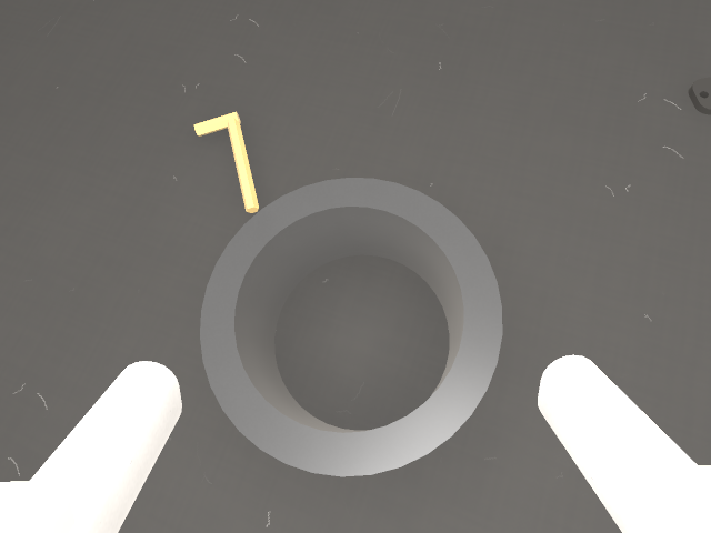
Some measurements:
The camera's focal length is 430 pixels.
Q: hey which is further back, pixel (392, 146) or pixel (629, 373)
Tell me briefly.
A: Pixel (392, 146), I'd say.
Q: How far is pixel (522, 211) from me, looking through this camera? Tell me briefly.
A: Depth: 20.0 centimeters.
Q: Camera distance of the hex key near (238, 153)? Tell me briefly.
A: I'd say 22.0 centimeters.
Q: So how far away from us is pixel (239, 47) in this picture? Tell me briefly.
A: Close to 25.3 centimeters.
